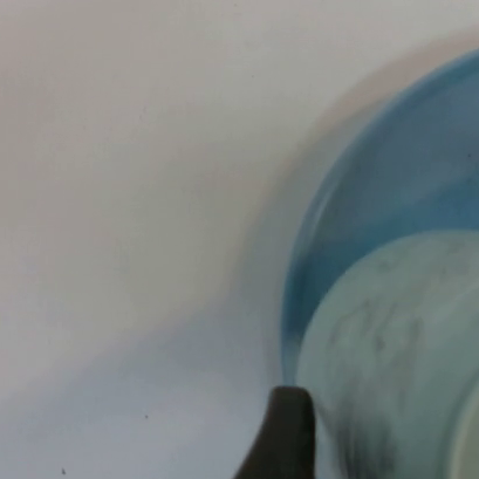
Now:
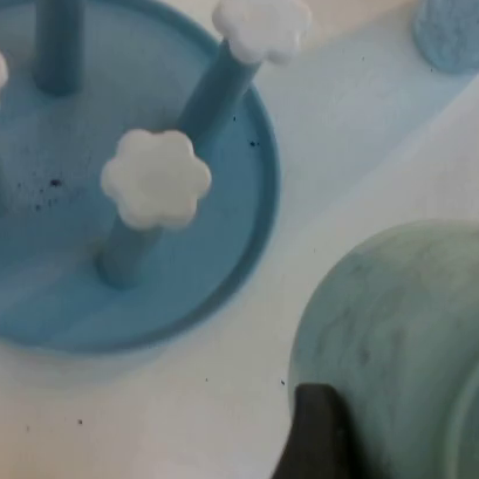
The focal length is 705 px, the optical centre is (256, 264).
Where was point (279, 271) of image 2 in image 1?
out of view
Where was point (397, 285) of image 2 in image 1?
moved
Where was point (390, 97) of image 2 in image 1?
out of view
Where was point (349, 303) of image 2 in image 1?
moved
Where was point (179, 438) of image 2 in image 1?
out of view
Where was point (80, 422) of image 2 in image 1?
out of view
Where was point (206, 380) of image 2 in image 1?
out of view
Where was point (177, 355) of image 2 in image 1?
out of view
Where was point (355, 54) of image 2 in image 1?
out of view
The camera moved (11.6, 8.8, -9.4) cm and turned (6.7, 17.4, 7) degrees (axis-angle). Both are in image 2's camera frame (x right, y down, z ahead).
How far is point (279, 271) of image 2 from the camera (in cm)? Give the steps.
Same point in image 1: out of view, so can't triangulate
Depth ~ 38.1 cm
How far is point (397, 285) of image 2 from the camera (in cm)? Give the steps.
Same point in image 1: it moved, so can't triangulate
Depth ~ 11.2 cm
